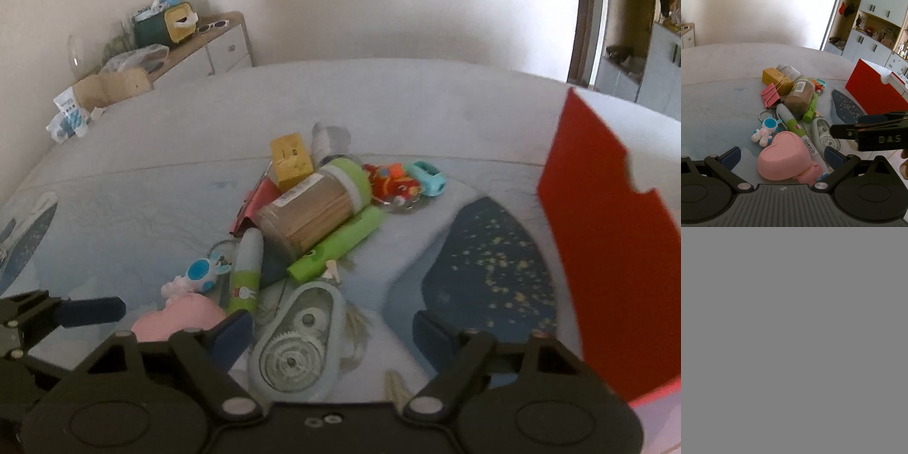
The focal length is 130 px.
Report the depth value at the pink heart box seen at (784, 155). Answer: 125 mm
am i right that the spot at (827, 67) is further from camera than the spot at (834, 37)
Yes or no? Answer: No
Tell me how far into the scene the spot at (766, 216) sits, measured from the camera. Answer: 38 mm
Which one's nearer, the spot at (854, 166) or the spot at (865, 51)? Answer: The spot at (854, 166)
Estimate depth: the spot at (725, 111). Answer: 199 mm
Distance of the spot at (787, 4) from the lens? Answer: 813 mm
If you stretched a string from the spot at (827, 67) straight to the pink heart box seen at (784, 155), how long would it be? Answer: 403 mm
